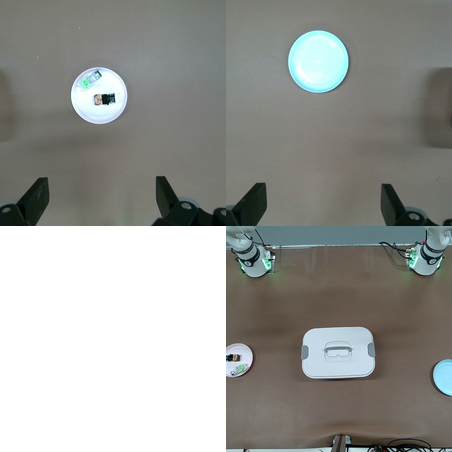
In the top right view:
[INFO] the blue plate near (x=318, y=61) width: 7 in.
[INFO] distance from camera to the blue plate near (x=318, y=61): 24 in.
